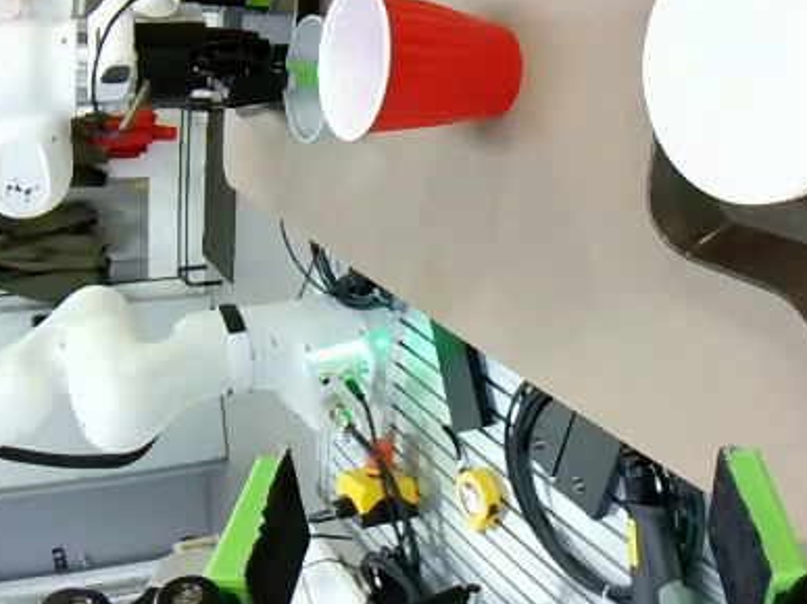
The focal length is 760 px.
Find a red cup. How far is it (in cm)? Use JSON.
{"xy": [405, 61], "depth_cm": 41.5}
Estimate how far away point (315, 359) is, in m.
0.951
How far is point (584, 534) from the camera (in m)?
0.672
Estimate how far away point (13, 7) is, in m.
3.086
